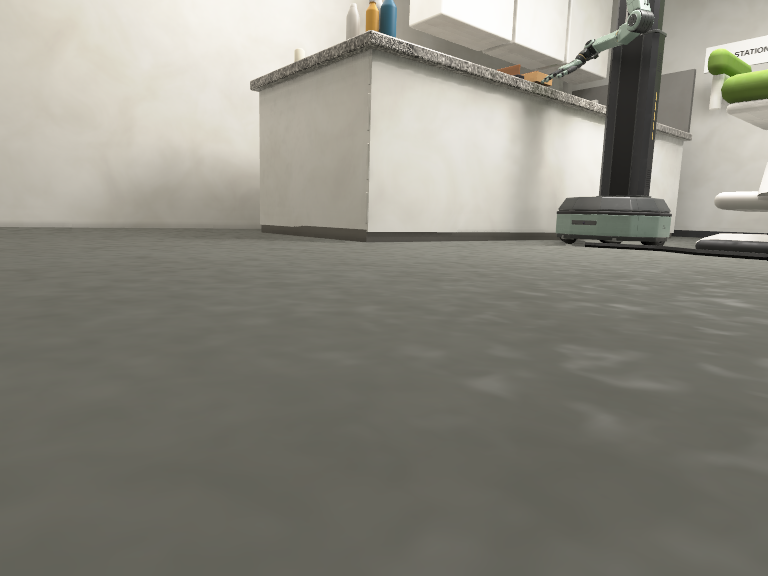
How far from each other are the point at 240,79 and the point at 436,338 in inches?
144.85

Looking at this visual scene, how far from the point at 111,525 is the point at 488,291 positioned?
0.75 metres

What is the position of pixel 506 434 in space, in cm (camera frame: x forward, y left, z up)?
(29.7, -7.2, -8.6)

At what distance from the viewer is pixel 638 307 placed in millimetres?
761

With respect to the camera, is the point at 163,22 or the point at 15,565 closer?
the point at 15,565

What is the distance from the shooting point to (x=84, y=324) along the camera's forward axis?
546mm

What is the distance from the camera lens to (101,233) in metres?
2.50

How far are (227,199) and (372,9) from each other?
6.278 ft

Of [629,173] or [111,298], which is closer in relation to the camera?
[111,298]

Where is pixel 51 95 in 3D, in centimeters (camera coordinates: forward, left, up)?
(297.3, 195.4, 113.1)

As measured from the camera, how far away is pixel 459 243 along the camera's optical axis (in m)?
2.54

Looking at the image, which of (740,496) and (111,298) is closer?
(740,496)

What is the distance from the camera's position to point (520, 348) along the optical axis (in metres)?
0.50

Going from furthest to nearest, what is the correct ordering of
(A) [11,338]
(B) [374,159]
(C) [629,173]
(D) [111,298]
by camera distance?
(C) [629,173] → (B) [374,159] → (D) [111,298] → (A) [11,338]

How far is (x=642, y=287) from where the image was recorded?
1.00 m

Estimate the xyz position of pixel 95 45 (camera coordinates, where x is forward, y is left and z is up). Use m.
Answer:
(3.080, 1.757, 1.476)

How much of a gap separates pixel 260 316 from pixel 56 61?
10.647 feet

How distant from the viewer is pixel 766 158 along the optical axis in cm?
470.7

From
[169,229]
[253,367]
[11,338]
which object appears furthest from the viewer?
[169,229]

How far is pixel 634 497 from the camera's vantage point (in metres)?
0.23

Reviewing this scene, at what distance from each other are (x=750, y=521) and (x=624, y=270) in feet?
4.07

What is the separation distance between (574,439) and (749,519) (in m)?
0.09

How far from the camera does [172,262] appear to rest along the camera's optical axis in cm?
121.6
